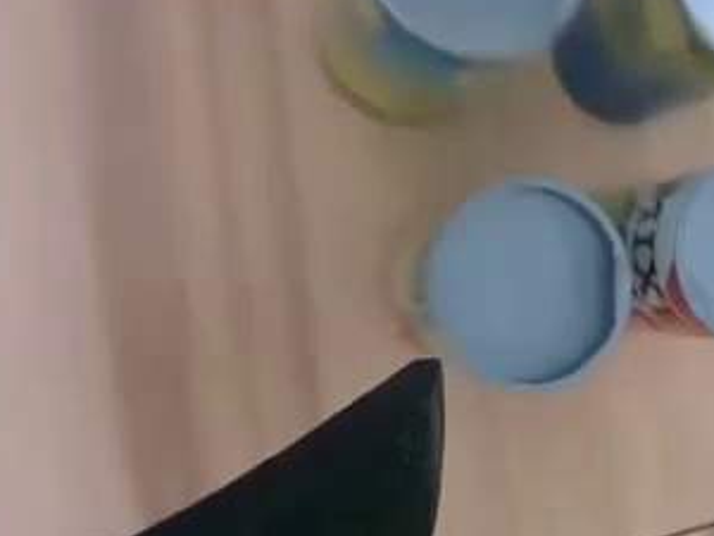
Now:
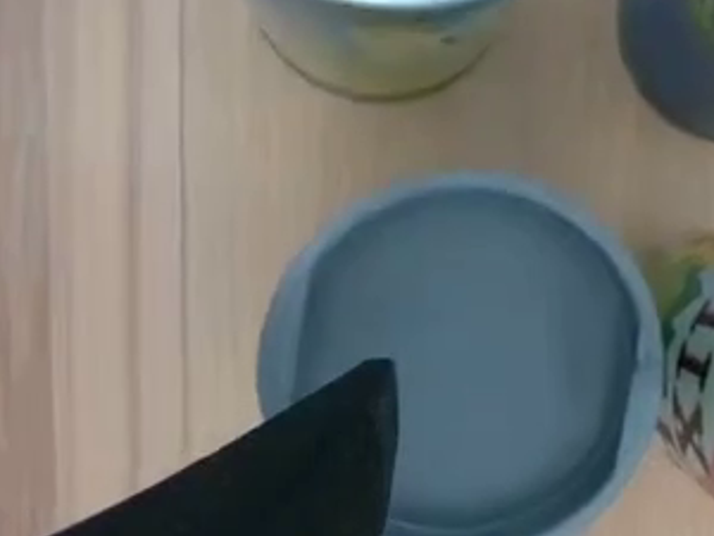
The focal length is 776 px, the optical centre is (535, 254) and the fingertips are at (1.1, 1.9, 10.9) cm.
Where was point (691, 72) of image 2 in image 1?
[609, 85]
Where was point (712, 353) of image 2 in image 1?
[654, 230]
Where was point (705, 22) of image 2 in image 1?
[617, 55]
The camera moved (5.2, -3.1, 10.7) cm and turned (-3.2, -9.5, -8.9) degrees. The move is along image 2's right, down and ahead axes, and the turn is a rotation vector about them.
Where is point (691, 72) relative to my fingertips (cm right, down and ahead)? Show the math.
Match in image 1: (609, 85)
Lens distortion: small
Without the rotation = (609, 85) rotated by (3.2, 9.5, 8.9) degrees = (774, 57)
Shift in x = 774 − 691 = 83 px
Pixels from centre = 774 − 535 = 239 px
Depth = (focal length × move right − pixels from centre × move ahead) ÷ shift = (776 × 5.2 − 239 × 10.7) ÷ 83 = (4035.2 − 2557.3) ÷ 83 = 1477.9 ÷ 83 = 17.8 cm
Right of the camera = (x − centre x) × depth ÷ focal length = (691 − 535) × 17.8 ÷ 776 = 3.6 cm
Down from the camera = (y − centre y) × depth ÷ focal length = (72 − 254) × 17.8 ÷ 776 = -4.2 cm
From the fingertips = (right, down, depth) − fingertips = (3.6, -4.2, 17.8) − (1.1, 1.9, 10.9) = (2.5, -6.1, 6.9) cm
Is that point where the fingertips would close? no
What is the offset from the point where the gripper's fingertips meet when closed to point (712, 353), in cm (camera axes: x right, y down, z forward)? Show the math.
Match in image 1: (654, 230)
Lens distortion: small
Without the rotation = (654, 230) rotated by (3.2, 9.5, 8.9) degrees = (796, 215)
Shift in y = 215 − 353 = -138 px
Pixels from centre = 215 − 254 = -39 px
Depth = (focal length × move down − pixels from centre × move ahead) ÷ shift = (776 × (-3.1) − (-39) × 10.7) ÷ (-138) = (-2405.6 − (-417.3)) ÷ (-138) = -1988.3 ÷ (-138) = 14.4 cm
Right of the camera = (x − centre x) × depth ÷ focal length = (712 − 535) × 14.4 ÷ 776 = 3.3 cm
Down from the camera = (y − centre y) × depth ÷ focal length = (353 − 254) × 14.4 ÷ 776 = 1.8 cm
From the fingertips = (right, down, depth) − fingertips = (3.3, 1.8, 14.4) − (1.1, 1.9, 10.9) = (2.2, -0.1, 3.5) cm
Is that point where the fingertips would close? no
